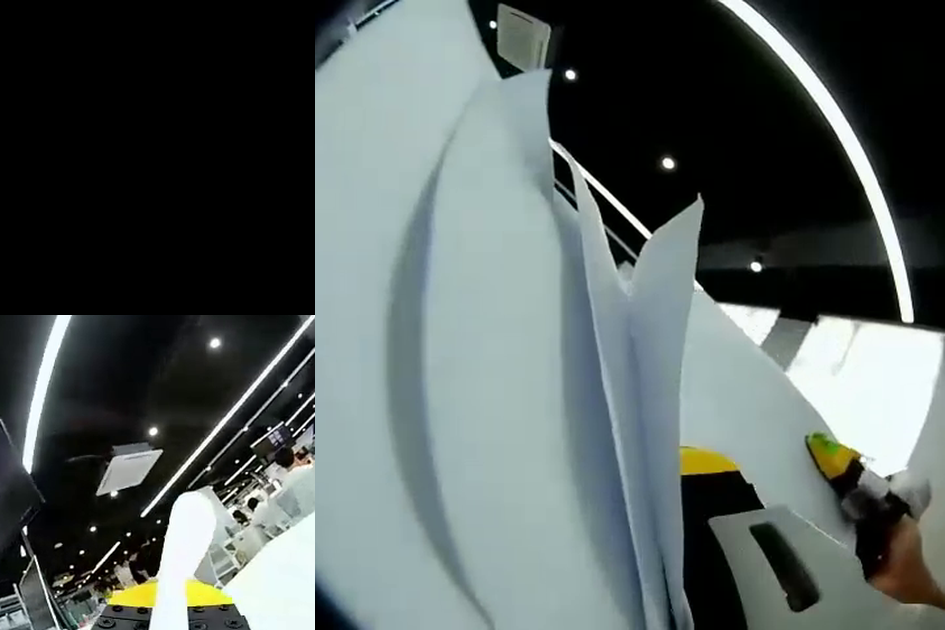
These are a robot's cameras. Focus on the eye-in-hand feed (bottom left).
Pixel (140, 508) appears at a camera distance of 5.6m.
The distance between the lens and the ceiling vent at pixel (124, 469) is 3.5m.
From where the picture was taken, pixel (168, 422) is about 3.7m away.
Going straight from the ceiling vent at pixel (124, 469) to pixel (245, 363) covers 2.6m.
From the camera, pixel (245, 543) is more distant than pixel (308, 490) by 2.3m.
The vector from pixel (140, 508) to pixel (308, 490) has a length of 4.9m.
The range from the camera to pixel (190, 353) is 2.8m.
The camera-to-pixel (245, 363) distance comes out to 3.4m.
